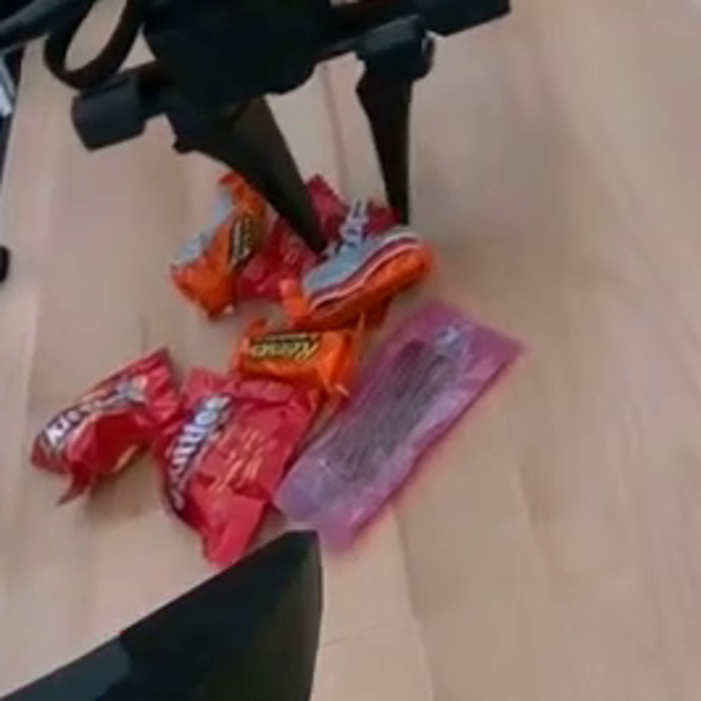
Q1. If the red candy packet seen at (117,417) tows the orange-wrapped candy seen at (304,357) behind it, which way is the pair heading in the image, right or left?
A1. left

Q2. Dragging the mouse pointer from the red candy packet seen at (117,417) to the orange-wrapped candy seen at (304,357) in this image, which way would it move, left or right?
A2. right

